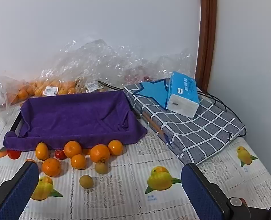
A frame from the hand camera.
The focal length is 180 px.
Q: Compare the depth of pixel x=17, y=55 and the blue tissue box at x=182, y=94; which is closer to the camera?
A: blue tissue box at x=182, y=94
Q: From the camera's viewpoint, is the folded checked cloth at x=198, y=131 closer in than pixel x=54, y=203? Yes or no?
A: No.
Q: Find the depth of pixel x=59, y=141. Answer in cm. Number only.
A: 38.0
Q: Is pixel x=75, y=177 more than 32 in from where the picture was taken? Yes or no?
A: No.
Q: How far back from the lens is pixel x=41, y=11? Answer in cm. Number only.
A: 52.1
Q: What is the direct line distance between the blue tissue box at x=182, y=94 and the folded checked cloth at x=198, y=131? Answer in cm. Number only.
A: 11.1
